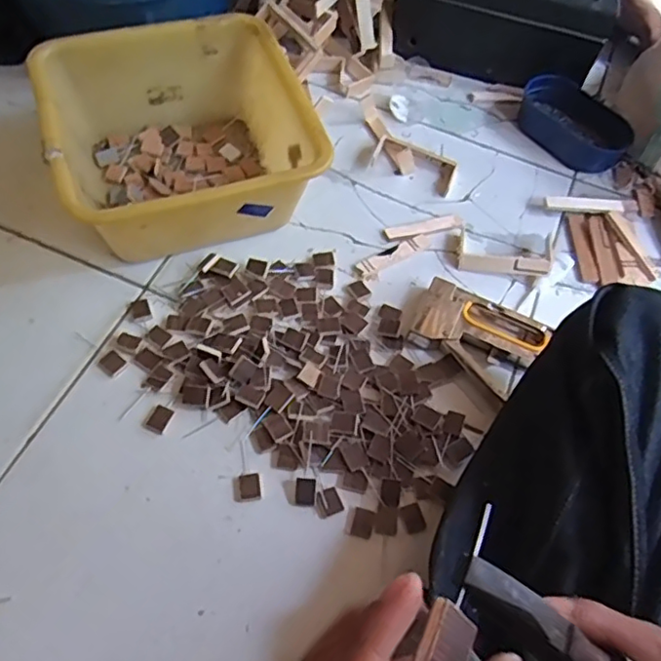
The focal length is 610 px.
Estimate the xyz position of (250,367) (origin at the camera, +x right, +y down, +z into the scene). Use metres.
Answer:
(-0.078, 0.035, 0.591)

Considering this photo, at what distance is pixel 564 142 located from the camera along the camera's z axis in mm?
796

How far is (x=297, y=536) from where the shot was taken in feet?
1.767

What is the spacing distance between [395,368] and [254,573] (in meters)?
0.237

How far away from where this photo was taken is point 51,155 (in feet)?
1.869

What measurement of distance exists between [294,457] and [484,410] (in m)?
0.202

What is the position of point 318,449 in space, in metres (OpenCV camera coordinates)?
(-0.011, 0.112, 0.572)

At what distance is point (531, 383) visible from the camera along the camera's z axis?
50.5cm

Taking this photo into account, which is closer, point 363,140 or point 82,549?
point 82,549

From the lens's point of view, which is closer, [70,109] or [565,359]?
[565,359]

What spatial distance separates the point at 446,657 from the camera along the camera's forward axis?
0.643 ft

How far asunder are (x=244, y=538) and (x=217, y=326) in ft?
0.706

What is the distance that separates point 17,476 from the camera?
21.01 inches

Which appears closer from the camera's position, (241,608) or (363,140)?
(241,608)

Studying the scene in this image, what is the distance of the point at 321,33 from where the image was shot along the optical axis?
2.638ft

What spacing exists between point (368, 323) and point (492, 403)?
0.500ft

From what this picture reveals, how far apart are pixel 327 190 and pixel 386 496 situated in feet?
1.250

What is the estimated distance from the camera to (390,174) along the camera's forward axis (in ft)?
2.528

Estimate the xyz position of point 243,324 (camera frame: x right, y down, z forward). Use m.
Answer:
(-0.090, -0.007, 0.628)

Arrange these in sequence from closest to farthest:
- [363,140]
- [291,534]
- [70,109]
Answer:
[291,534], [70,109], [363,140]

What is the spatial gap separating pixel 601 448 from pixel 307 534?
25.7 centimetres

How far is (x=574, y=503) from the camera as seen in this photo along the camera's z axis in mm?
432

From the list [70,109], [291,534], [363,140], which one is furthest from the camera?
[363,140]
